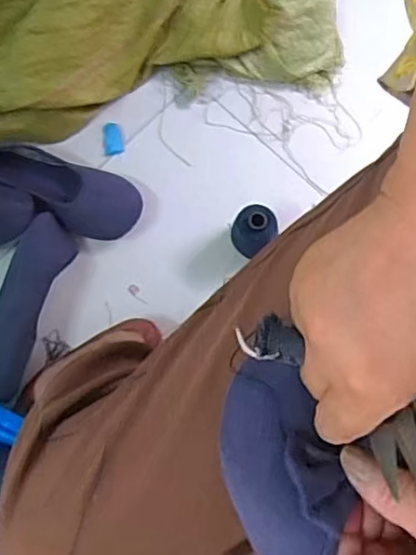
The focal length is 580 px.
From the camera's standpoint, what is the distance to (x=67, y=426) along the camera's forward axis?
0.403 metres

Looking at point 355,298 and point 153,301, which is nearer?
point 355,298

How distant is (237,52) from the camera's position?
0.862 m

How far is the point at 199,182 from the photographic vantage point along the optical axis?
2.845ft

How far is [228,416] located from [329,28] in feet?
2.436

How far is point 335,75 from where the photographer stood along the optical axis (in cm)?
87.8

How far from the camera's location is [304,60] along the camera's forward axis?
0.869 metres

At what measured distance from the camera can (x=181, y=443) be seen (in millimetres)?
335

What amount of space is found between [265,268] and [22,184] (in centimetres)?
55.1

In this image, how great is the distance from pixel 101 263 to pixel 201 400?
540 mm

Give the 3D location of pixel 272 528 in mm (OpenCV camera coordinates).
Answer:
(31, 118, 292)

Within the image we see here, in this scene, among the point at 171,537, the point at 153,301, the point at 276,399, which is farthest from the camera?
the point at 153,301

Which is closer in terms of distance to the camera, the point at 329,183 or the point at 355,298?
the point at 355,298

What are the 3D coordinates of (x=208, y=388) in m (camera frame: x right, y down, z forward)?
(0.001, 0.062, 0.339)

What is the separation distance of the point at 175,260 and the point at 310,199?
219 millimetres

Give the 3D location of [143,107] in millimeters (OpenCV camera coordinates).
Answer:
(-101, -268, 891)

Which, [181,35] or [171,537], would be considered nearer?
[171,537]

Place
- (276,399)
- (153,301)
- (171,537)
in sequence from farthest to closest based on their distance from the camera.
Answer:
(153,301), (171,537), (276,399)

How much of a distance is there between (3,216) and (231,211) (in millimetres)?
320

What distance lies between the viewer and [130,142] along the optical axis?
0.887 m

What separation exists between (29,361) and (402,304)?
690 millimetres

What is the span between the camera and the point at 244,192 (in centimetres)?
86.2

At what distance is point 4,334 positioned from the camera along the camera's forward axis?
0.796 meters
